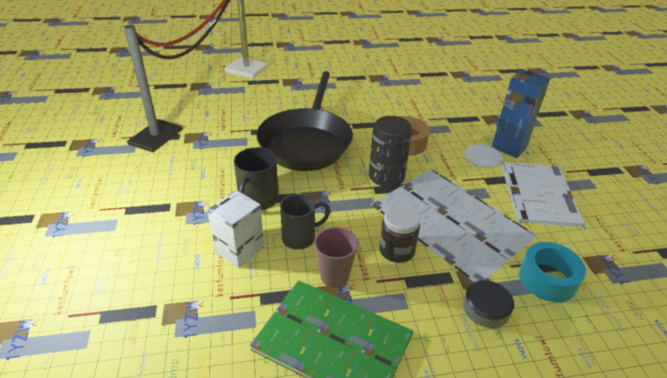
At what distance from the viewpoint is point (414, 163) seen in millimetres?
1232

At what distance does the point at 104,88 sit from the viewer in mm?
1468

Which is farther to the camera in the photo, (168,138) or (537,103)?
(168,138)

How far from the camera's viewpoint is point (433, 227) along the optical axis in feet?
3.478

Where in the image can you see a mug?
(259, 180)

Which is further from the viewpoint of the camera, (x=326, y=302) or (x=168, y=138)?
(x=168, y=138)

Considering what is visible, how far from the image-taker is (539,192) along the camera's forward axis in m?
1.144

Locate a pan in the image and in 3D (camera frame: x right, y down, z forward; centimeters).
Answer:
(306,135), at (-7.1, -14.0, 130.7)

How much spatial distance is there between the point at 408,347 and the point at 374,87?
90.1 cm

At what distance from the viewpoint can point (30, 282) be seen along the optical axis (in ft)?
3.029

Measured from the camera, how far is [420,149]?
125.6cm

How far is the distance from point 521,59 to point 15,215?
61.10 inches

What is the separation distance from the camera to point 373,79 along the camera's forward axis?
1.565m

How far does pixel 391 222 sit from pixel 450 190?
0.288 m

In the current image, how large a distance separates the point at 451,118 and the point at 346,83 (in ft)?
1.148

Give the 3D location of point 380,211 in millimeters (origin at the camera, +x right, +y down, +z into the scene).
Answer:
(105, 50, 1093)

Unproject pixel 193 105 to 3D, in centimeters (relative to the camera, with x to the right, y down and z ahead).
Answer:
(-39.3, -23.6, 141.3)

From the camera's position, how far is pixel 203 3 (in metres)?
2.019

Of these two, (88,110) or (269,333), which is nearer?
(269,333)
